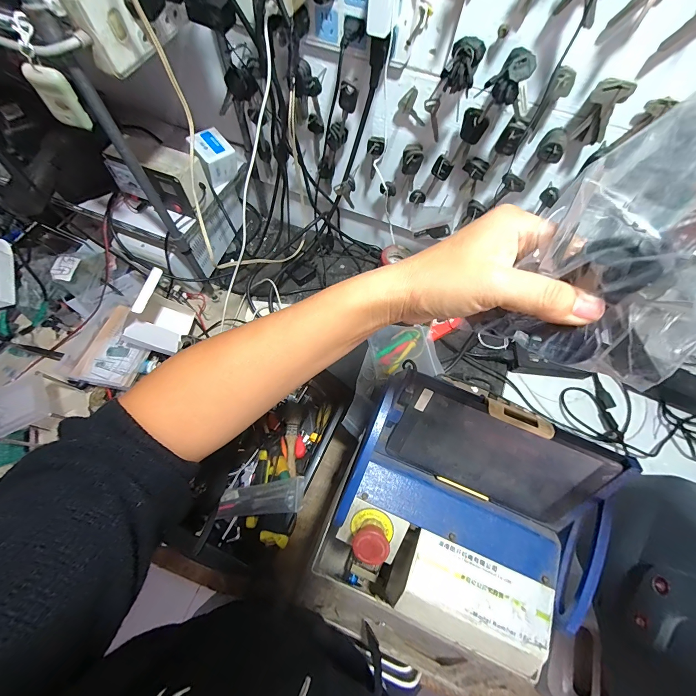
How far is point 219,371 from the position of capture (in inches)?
7.98

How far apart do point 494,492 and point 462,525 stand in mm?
51

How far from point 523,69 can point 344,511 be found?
52.6 cm

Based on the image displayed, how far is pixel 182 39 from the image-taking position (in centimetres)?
54.4

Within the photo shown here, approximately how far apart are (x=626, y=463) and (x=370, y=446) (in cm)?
24.3

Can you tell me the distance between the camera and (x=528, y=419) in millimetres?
310

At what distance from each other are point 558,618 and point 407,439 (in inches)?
8.95

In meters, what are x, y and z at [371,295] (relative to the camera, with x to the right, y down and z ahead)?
(0.014, -0.031, 0.188)

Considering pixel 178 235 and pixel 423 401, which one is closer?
pixel 423 401

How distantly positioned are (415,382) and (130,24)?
19.17 inches

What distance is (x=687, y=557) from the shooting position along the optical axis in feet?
1.16

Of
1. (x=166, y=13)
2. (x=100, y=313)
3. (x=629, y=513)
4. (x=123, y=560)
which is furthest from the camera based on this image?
(x=100, y=313)

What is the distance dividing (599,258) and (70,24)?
1.688 ft

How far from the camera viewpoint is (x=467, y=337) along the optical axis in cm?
71.8

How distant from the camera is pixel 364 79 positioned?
475 mm

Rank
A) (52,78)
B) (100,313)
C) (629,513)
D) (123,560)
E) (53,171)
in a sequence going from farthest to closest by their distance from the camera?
(100,313), (53,171), (629,513), (52,78), (123,560)

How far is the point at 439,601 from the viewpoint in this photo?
1.072 ft

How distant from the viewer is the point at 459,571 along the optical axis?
0.34m

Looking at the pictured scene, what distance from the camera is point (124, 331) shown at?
567 millimetres

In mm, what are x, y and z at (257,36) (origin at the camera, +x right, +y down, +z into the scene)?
(-107, -371, 375)

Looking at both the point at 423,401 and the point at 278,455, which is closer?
the point at 423,401

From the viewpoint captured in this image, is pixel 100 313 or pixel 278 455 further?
pixel 100 313

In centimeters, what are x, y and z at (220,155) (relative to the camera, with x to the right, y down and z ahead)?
(-23.8, -36.1, 59.2)
